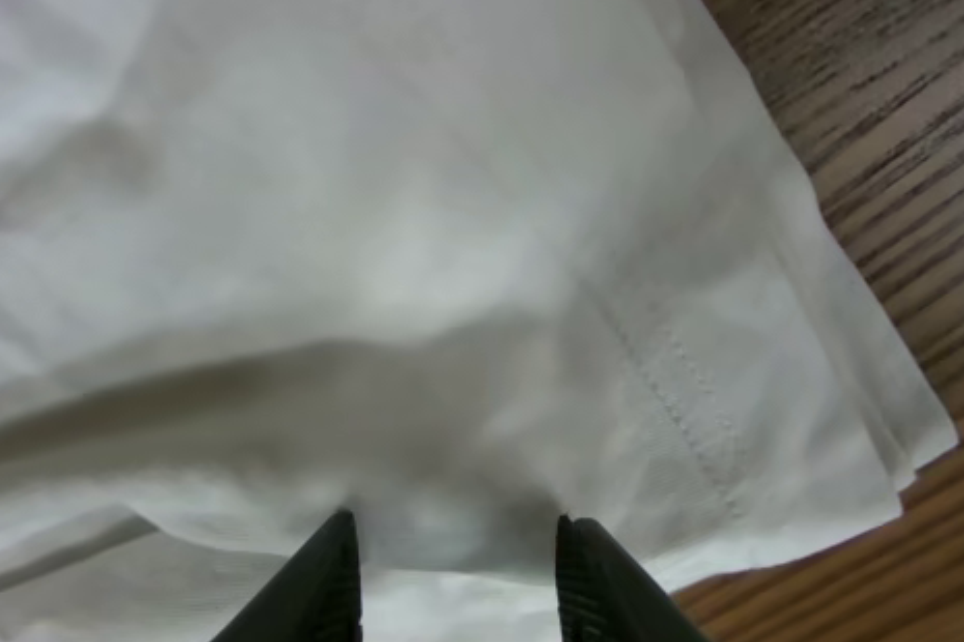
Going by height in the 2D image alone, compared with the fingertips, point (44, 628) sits lower.
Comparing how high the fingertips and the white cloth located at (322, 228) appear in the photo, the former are lower.
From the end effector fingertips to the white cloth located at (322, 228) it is 50 mm.
